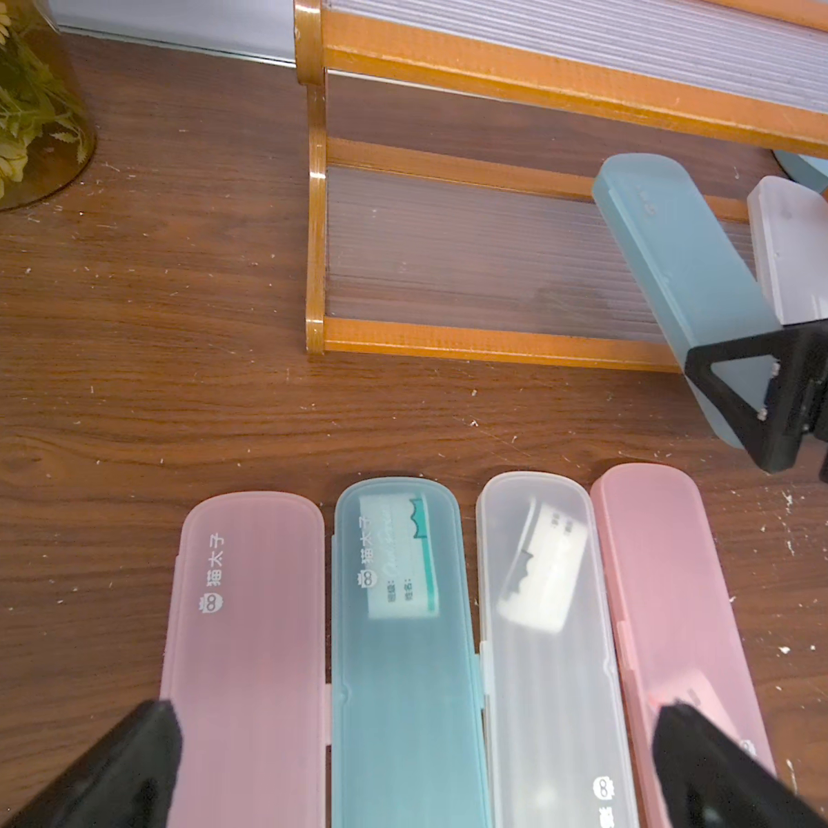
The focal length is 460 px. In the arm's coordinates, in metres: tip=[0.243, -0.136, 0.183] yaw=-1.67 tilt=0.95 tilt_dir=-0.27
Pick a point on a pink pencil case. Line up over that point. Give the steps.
Pink pencil case: pixel (243, 653)
Where the gripper would land: (360, 705)
Gap right in the image ≈ -0.058 m
Gap up in the image ≈ 0.021 m
Image right, in the arm's axes = (cos(yaw), sin(yaw)) = (cos(-1.67), sin(-1.67)) = (-0.099, -0.995)
Image up, in the arm's axes = (-sin(yaw), cos(yaw)) = (0.995, -0.099)
Move = gap right * image right + gap up * image up = -0.058 * (-0.099, -0.995) + 0.021 * (0.995, -0.099) = (0.027, 0.056) m
New position = tip + move = (0.243, -0.136) + (0.027, 0.056) = (0.270, -0.080) m
Length of the move = sqrt(0.027^2 + 0.056^2) = 0.062 m
Lined up already (within 0.02 m)? 0.062 >= 0.02, so no
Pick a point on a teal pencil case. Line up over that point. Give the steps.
Teal pencil case: pixel (409, 740)
Where the gripper would land: (360, 705)
Gap right in the image ≈ 0.025 m
Gap up in the image ≈ -0.015 m
Image right, in the arm's axes = (cos(yaw), sin(yaw)) = (cos(-1.67), sin(-1.67)) = (-0.099, -0.995)
Image up, in the arm's axes = (-sin(yaw), cos(yaw)) = (0.995, -0.099)
Move = gap right * image right + gap up * image up = 0.025 * (-0.099, -0.995) + (-0.015) * (0.995, -0.099) = (-0.017, -0.023) m
New position = tip + move = (0.243, -0.136) + (-0.017, -0.023) = (0.226, -0.159) m
Length of the move = sqrt((-0.017)^2 + (-0.023)^2) = 0.029 m
Lined up already (within 0.02 m)? 0.029 >= 0.02, so no
